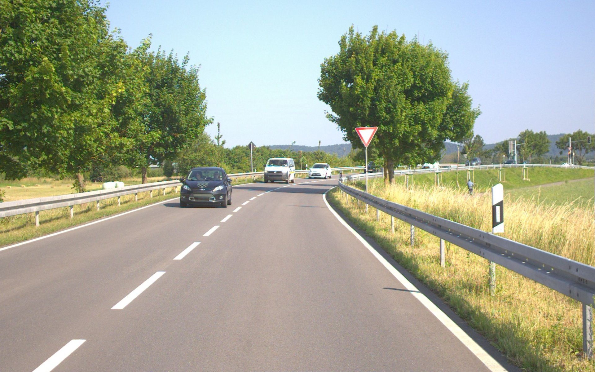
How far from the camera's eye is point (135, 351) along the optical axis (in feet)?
28.6

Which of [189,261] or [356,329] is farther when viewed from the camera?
[189,261]

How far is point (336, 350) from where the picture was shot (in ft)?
29.0

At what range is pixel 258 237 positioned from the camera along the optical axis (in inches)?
883

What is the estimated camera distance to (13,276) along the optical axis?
46.7 feet

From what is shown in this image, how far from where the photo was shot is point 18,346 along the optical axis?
891cm

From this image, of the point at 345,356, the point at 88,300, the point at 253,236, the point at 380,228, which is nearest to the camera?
the point at 345,356

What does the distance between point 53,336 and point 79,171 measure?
35287 mm

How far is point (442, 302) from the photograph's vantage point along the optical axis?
39.6ft

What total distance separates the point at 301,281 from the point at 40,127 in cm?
1842

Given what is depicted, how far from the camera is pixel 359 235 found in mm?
23650

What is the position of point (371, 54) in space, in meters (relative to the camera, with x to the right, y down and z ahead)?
(4.10, -6.87, 57.41)

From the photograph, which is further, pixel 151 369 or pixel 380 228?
pixel 380 228

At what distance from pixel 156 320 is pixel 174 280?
12.0 ft

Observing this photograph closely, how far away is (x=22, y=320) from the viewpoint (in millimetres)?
10253

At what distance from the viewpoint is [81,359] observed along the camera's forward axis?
8.24 meters

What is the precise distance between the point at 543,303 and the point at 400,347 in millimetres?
3599

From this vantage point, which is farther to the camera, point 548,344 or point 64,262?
point 64,262

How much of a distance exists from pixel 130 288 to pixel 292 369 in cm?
530

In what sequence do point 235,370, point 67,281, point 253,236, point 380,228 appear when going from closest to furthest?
point 235,370 < point 67,281 < point 253,236 < point 380,228

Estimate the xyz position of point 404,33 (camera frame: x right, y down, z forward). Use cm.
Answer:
(592, -804, 5771)

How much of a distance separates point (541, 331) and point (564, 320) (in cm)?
170

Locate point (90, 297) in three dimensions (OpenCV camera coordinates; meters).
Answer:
(-2.34, 1.31, 12.11)
